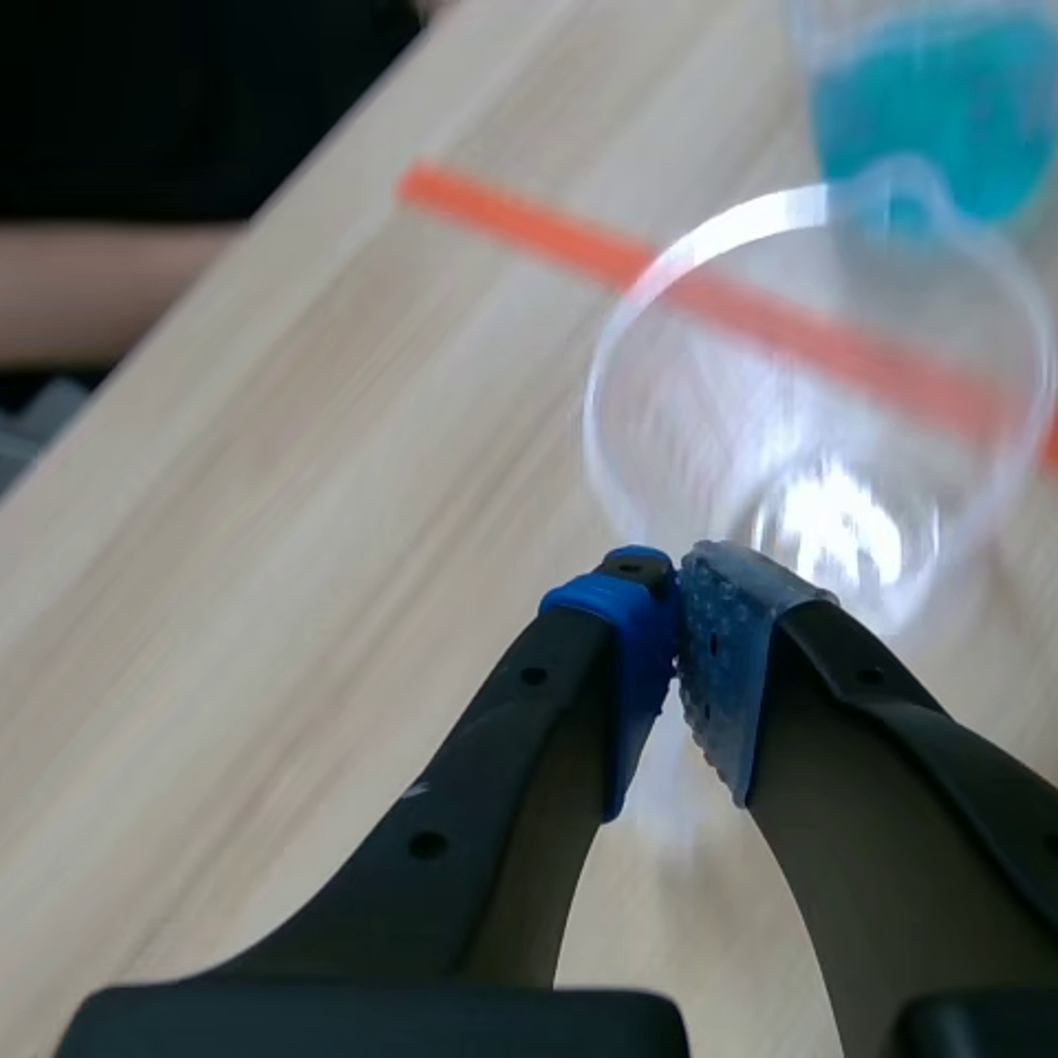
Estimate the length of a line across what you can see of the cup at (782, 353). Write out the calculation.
Physical span ~ 14.4 cm
Opposite edges: (626, 295), (1036, 449)
Span in the image = sqrt((1036 - 626)**2 + (449 - 295)**2) = 438 px
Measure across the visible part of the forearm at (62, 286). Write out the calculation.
Physical span ~ 8.4 cm
Opposite edges: (59, 364), (66, 226)
Span in the image = sqrt((66 - 59)**2 + (364 - 226)**2) = 138 px
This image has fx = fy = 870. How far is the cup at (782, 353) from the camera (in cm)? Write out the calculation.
Distance = focal length * physical span / span in the image = 870 * 14.4 / 438 = 28.6 cm
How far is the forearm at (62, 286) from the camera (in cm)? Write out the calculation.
Distance = focal length * physical span / span in the image = 870 * 8.4 / 138 = 53.0 cm
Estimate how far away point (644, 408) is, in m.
0.292
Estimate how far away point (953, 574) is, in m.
0.236
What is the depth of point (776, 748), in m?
0.102
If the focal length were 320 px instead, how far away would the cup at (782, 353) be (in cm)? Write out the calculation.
Distance = focal length * physical span / span in the image = 320 * 14.4 / 438 = 10.5 cm
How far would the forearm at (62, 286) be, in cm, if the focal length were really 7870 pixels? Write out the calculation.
Distance = focal length * physical span / span in the image = 7870 * 8.4 / 138 = 479.0 cm
